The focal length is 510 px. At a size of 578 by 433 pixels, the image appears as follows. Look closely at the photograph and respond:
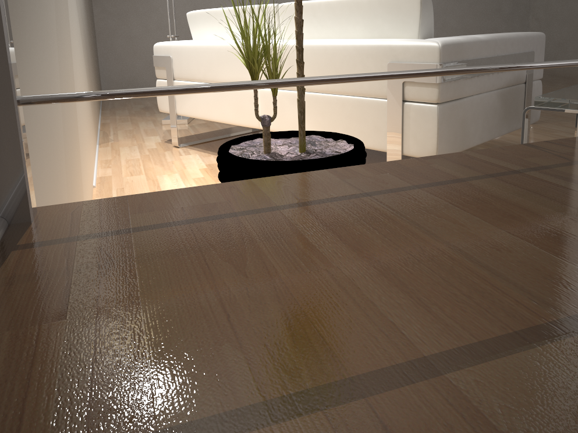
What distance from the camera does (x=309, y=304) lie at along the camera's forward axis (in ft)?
1.13

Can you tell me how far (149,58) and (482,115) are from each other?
4634 millimetres

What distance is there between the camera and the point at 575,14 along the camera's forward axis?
6.41 m

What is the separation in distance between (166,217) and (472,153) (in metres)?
0.43

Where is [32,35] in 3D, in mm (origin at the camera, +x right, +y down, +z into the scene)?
(-428, -301, 817)

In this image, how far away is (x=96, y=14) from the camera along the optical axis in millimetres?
5261

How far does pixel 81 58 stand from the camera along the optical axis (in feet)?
7.20

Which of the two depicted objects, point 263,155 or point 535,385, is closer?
point 535,385

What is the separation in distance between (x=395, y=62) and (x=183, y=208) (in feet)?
4.35

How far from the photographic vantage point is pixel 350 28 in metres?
1.92

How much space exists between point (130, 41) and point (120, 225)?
5.58m

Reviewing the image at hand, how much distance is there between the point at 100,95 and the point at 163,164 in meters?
2.03

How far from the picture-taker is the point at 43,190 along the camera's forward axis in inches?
31.7

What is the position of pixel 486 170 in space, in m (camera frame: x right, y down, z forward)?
(0.24, -0.06, 0.61)

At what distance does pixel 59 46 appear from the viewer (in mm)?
1237

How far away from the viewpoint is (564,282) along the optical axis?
14.1 inches

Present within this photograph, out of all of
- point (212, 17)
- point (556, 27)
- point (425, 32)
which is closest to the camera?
point (425, 32)

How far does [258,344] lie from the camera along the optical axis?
0.31m

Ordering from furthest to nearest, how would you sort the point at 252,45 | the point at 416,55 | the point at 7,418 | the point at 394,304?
the point at 416,55 → the point at 252,45 → the point at 394,304 → the point at 7,418

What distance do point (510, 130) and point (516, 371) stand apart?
195cm

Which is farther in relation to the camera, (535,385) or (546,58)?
(546,58)

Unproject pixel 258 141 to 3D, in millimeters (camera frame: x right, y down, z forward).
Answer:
(-83, -204, 1380)
